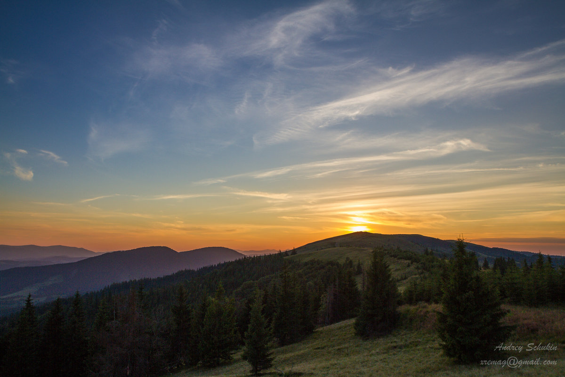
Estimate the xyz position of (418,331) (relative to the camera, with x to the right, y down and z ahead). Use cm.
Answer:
(1637, 1722, 3444)

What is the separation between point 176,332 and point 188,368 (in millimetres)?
7147

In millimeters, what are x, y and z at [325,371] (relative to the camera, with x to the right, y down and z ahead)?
(3852, 16535, 25922)

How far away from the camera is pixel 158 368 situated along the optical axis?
137 ft

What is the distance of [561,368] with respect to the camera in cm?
1681

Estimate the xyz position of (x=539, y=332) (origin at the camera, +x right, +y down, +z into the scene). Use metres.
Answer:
(21.55, 12.05, 24.02)

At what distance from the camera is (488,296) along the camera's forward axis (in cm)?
2128

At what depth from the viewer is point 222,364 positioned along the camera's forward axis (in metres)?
42.3

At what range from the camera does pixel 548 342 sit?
2209cm

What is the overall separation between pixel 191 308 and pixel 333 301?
34.1 metres

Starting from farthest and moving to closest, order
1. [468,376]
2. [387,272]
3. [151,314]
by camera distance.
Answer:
[151,314] → [387,272] → [468,376]

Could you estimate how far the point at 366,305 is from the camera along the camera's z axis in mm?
40406

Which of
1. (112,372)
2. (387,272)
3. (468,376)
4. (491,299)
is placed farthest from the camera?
(387,272)

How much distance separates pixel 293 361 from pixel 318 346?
6.22m

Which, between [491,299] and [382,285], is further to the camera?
[382,285]

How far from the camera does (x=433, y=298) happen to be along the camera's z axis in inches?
1674

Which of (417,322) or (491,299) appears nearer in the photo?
(491,299)

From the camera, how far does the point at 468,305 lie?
2117 cm

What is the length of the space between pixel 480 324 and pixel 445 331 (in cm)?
268

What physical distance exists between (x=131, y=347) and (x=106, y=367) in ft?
10.1

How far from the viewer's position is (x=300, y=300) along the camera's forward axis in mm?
54469

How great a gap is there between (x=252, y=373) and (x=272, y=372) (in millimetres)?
2236
